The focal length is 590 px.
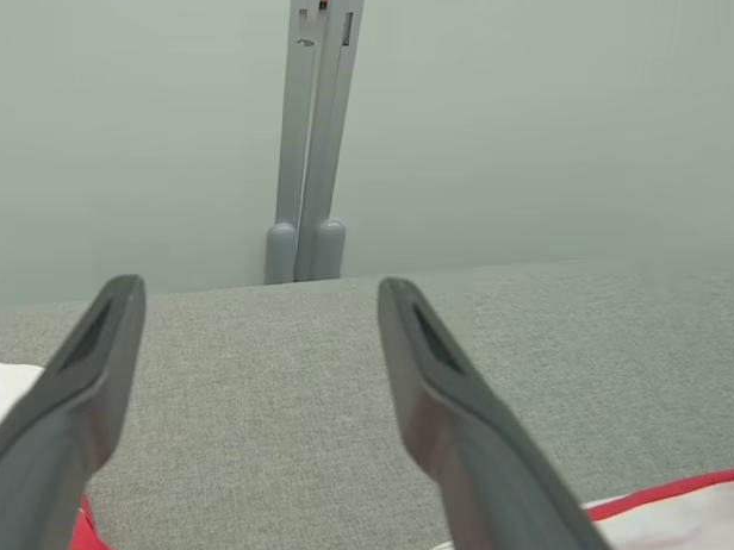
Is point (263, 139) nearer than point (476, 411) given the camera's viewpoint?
No

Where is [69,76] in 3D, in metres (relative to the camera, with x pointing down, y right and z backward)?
(-0.207, -0.303, -0.550)

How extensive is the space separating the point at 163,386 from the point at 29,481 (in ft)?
0.999

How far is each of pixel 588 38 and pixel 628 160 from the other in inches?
8.23

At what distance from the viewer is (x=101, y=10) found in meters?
0.524

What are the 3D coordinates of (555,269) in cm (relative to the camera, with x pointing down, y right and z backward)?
(-0.5, 16.1, -55.4)

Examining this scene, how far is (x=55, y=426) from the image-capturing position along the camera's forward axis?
68 millimetres

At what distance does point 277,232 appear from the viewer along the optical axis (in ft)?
2.460

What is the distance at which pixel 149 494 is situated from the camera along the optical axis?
0.952 feet

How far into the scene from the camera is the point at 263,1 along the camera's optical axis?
1.900 ft

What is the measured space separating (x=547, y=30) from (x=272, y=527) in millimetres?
635

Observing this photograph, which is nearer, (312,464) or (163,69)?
(312,464)

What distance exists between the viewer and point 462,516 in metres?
0.077

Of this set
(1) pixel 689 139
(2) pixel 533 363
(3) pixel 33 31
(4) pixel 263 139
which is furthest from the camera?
(1) pixel 689 139

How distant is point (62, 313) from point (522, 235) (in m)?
0.678

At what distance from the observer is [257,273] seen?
0.786 metres

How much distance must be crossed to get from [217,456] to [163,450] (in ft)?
0.100

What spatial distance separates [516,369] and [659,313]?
0.512 ft

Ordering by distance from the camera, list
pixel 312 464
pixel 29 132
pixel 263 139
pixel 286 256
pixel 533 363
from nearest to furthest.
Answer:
pixel 312 464 < pixel 533 363 < pixel 29 132 < pixel 263 139 < pixel 286 256

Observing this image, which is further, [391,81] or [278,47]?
[391,81]

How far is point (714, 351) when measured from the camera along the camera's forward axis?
471 millimetres

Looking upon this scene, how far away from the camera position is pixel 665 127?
0.863 metres

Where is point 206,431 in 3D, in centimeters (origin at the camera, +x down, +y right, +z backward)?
(9.1, -9.2, -32.8)
